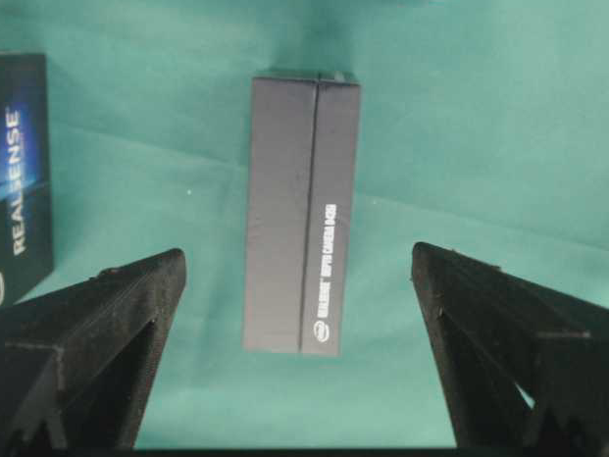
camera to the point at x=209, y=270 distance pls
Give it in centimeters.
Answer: 42.2 centimeters
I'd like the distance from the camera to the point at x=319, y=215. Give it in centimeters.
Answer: 31.9 centimeters
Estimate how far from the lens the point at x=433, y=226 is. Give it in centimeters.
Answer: 41.3 centimeters
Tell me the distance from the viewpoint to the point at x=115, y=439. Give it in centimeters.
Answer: 11.8 centimeters
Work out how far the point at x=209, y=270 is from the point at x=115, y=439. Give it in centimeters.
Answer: 30.5 centimeters
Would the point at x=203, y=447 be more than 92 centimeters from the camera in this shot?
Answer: Nope
